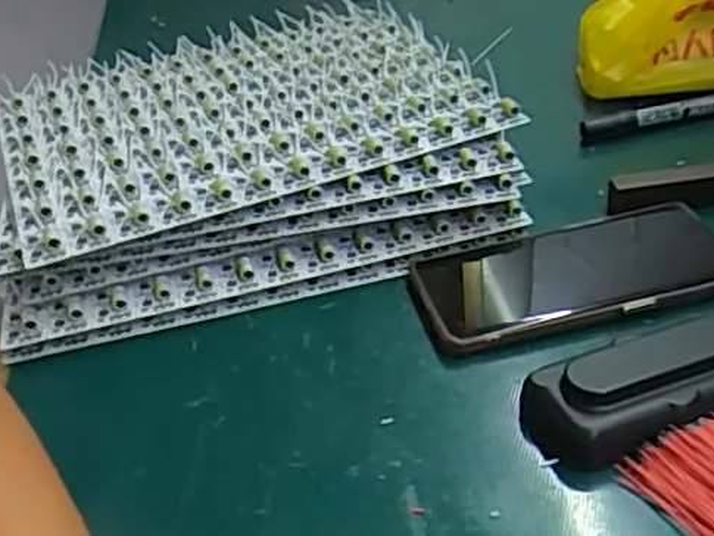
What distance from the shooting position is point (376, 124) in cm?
50.8

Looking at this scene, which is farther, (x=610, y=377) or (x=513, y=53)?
(x=513, y=53)

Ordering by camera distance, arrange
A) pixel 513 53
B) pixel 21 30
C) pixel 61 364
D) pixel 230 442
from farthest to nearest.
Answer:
pixel 21 30 → pixel 513 53 → pixel 61 364 → pixel 230 442

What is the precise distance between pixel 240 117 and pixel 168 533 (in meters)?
0.284

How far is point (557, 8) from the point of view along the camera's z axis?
3.269ft

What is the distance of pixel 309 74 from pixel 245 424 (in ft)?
0.916

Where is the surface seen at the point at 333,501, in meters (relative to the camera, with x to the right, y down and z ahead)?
(-0.010, 0.096, 0.350)

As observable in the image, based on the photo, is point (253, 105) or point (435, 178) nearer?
point (435, 178)

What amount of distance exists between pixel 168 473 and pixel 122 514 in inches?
1.00

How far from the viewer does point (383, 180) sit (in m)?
0.471

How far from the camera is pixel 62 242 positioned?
1.440 feet

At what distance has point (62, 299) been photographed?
453 millimetres

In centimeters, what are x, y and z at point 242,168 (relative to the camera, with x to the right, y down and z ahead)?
(-6.5, -5.6, 48.1)

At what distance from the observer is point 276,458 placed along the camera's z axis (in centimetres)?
36.7

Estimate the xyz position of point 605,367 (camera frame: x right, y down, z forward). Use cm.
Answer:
(10.4, 4.2, 35.1)

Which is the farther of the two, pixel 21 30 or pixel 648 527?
pixel 21 30

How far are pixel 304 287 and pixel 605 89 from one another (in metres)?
0.277

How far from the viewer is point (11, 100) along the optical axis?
1.949 ft

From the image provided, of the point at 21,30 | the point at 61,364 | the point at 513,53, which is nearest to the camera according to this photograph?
the point at 61,364

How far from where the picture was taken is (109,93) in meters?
0.591

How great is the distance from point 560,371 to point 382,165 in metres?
0.170

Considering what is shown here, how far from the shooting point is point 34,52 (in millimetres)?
1263

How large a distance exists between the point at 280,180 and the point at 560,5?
65.8cm
